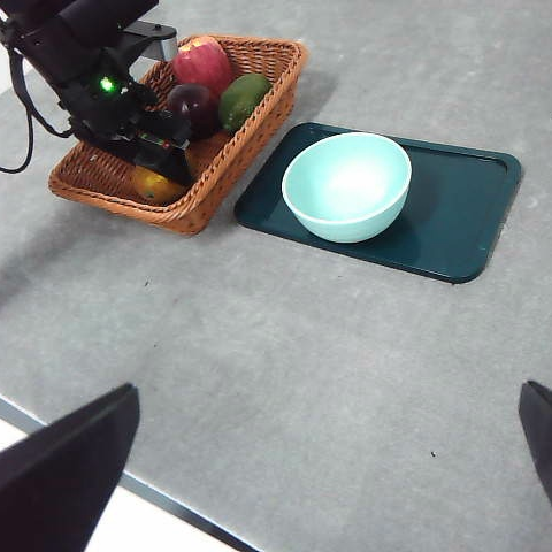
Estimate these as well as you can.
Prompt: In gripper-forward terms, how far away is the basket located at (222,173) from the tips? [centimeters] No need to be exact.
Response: Estimated 42 centimeters.

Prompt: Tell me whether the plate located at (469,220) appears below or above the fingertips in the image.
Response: The plate located at (469,220) appears above the fingertips in the image.

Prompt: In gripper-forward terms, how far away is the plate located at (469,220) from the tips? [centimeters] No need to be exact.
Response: Estimated 37 centimeters.

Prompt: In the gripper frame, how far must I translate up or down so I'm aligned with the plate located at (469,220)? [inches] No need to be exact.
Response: Go 2 inches down.

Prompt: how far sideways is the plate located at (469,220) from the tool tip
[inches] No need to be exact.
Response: For the plate located at (469,220): 5 inches right.

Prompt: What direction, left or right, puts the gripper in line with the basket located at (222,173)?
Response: Left, no doubt.

